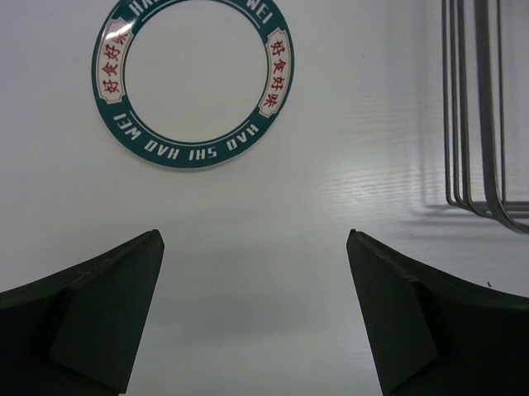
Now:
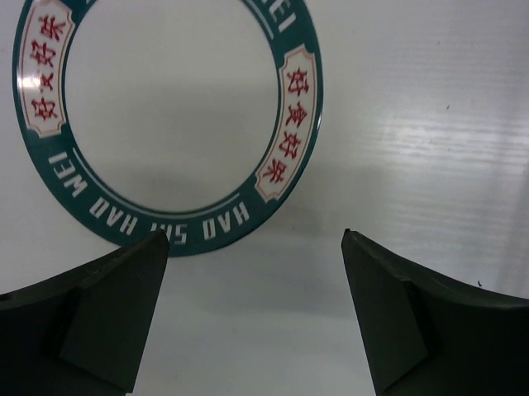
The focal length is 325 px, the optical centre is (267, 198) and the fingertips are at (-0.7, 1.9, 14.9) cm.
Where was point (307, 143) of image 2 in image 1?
[288, 79]
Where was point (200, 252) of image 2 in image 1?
[227, 158]
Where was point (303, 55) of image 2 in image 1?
[279, 32]
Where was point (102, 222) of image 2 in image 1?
[154, 154]
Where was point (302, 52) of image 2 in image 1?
[278, 31]
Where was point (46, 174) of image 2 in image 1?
[112, 126]
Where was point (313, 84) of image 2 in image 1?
[287, 46]
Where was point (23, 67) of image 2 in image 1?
[99, 60]
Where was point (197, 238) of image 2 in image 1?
[223, 151]
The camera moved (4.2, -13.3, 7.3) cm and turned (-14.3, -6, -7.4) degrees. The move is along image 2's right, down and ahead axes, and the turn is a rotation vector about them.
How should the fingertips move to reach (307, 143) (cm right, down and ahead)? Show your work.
Same point in image 1: (288, 79)
Lens distortion: small
With the camera's turn undone = (288, 79) rotated by (14.3, 6, 7.4) degrees = (351, -20)
Disparity in y = -20 - 143 = -163 px
Pixels from centre = -20 - 198 = -218 px
Depth = (focal length * move down - pixels from centre * move ahead) / disparity = (325 * (-13.3) - (-218) * 7.3) / (-163) = (-4322.5 - (-1591.4)) / (-163) = -2731.1 / (-163) = 16.8 cm
Right of the camera = (x - centre x) * depth / focal length = (307 - 267) * 16.8 / 325 = 2.1 cm
Down from the camera = (y - centre y) * depth / focal length = (143 - 198) * 16.8 / 325 = -2.8 cm
Offset = (right, down, depth) - fingertips = (2.1, -2.8, 16.8) - (-0.7, 1.9, 14.9) = (2.8, -4.7, 1.9) cm
If I closed now, would that point be between the fingertips? no
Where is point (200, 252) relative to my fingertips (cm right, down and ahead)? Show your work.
Same point in image 1: (227, 158)
Lens distortion: small
With the camera's turn undone = (227, 158) rotated by (14.3, 6, 7.4) degrees = (271, 69)
Disparity in y = 69 - 252 = -183 px
Pixels from centre = 69 - 198 = -129 px
Depth = (focal length * move down - pixels from centre * move ahead) / disparity = (325 * (-13.3) - (-129) * 7.3) / (-183) = (-4322.5 - (-941.7)) / (-183) = -3380.8 / (-183) = 18.5 cm
Right of the camera = (x - centre x) * depth / focal length = (200 - 267) * 18.5 / 325 = -3.8 cm
Down from the camera = (y - centre y) * depth / focal length = (252 - 198) * 18.5 / 325 = 3.1 cm
Offset = (right, down, depth) - fingertips = (-3.8, 3.1, 18.5) - (-0.7, 1.9, 14.9) = (-3.1, 1.2, 3.6) cm
If I closed now, would that point be between the fingertips? no
